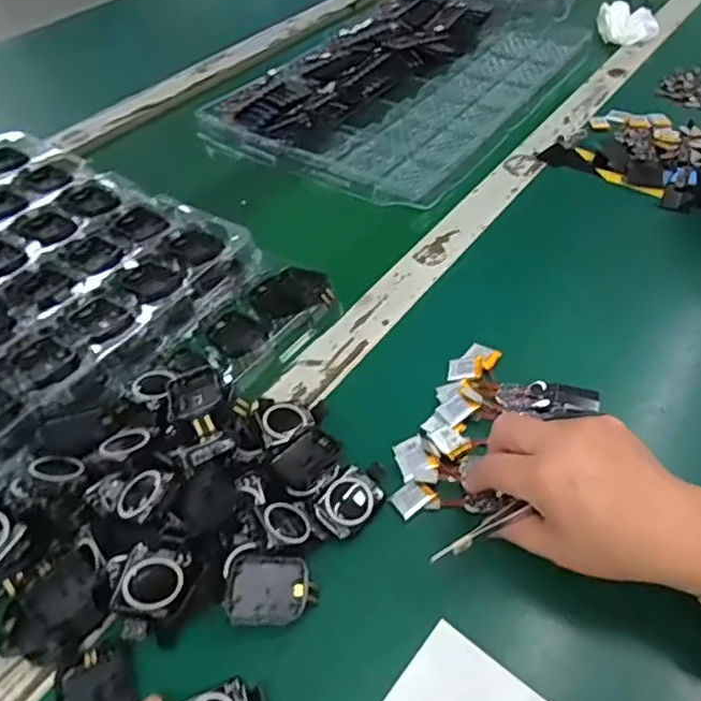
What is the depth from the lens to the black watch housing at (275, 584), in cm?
33.4
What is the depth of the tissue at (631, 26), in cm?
83.0
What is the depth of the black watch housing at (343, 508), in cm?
37.8
